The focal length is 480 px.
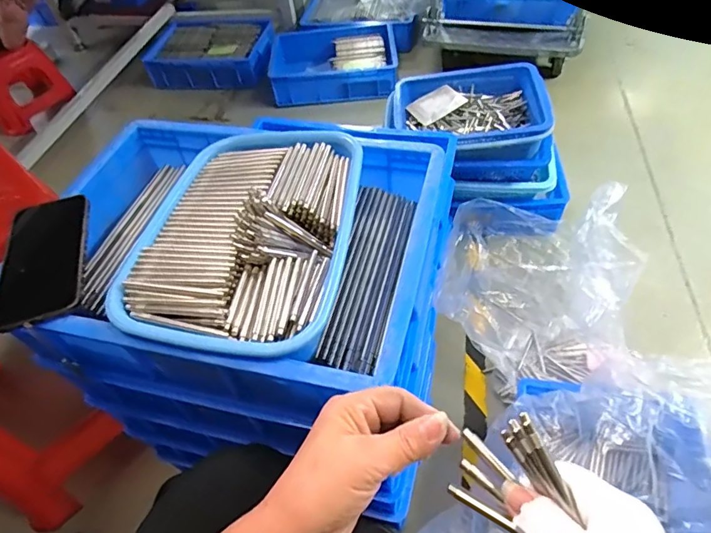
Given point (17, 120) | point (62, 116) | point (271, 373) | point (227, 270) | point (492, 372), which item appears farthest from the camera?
point (17, 120)

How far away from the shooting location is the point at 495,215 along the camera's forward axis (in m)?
1.047

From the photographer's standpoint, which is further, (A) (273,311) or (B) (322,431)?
(A) (273,311)

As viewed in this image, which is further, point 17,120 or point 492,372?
point 17,120

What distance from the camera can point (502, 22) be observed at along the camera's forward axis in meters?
1.418

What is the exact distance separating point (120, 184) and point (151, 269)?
9.04 inches

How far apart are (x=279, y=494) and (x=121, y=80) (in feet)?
5.552

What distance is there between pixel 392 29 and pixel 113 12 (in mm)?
1212

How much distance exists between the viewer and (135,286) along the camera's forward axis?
427 mm

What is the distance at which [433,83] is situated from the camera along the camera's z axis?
3.610 ft

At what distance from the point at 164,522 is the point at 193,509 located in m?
0.022

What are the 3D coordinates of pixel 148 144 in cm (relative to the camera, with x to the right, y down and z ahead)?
(-26.7, -15.7, 61.7)

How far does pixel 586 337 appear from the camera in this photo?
87.1cm

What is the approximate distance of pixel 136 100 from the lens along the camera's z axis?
1564 mm

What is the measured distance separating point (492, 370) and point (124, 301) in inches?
27.03

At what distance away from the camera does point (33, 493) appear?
718mm

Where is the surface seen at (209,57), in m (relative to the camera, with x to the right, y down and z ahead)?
(-0.512, -0.737, 1.682)

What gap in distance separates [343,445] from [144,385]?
290 millimetres

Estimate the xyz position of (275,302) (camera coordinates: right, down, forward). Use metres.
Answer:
(-0.070, 0.032, 0.422)

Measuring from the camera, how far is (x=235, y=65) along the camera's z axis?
1643 mm

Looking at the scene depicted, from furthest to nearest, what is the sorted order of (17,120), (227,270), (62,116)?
(17,120), (62,116), (227,270)

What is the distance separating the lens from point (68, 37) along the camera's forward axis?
6.514 feet

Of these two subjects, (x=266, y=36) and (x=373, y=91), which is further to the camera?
(x=266, y=36)
